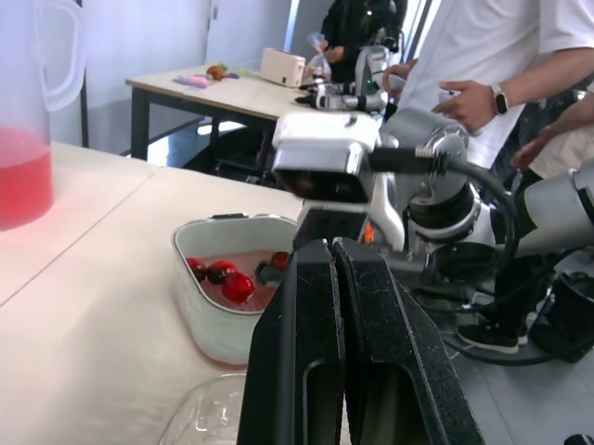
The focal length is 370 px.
> How much more distant than the spot at pixel (552,201) is the spot at pixel (245,110)? No need to be exact. Write numbers in words.
Thirty-four inches
> What is the distance between the camera and the spot at pixel (203,330)? No need to be exact. Write numbers in words.
Twelve inches
> Is it more than 6 inches from the camera to the white basin at (208,324)? True or false?
True
> How far does the spot at pixel (482,217) lie from the point of view of this shot? No need to be exact. Write numbers in words.
Thirteen inches
> What's the 3D distance the spot at pixel (482,217) to the white basin at (208,324)? No need to be exact. Write numbers in words.
Ten inches
> distance camera the spot at pixel (62,262)
No need to be exact. Write numbers in words.
Sixteen inches
